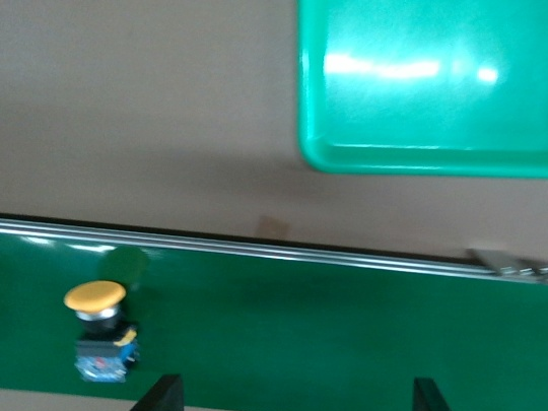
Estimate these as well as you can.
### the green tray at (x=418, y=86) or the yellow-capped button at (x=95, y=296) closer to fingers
yellow-capped button

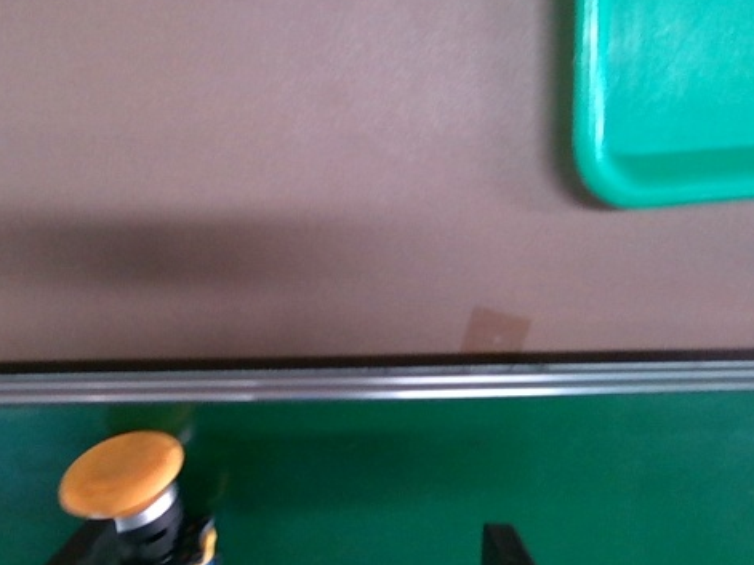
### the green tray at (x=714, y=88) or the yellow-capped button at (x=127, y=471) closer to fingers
yellow-capped button

